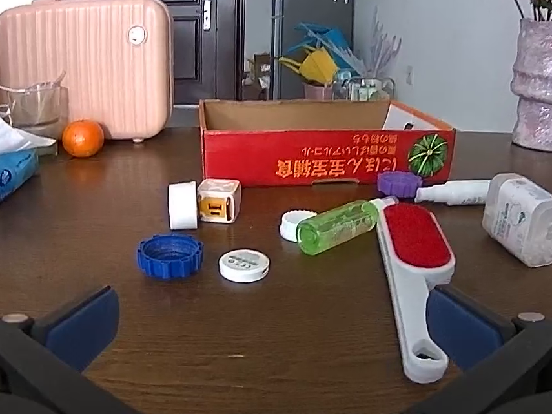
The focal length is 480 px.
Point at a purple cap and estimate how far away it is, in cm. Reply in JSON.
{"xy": [396, 183], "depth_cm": 54.6}
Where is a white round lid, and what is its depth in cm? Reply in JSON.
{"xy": [245, 265], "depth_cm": 38.4}
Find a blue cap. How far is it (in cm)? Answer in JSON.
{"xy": [170, 255], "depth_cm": 38.8}
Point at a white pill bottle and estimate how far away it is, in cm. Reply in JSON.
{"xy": [525, 218], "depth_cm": 38.7}
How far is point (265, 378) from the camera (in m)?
0.268
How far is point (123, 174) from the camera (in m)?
0.617
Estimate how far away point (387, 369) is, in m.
0.275
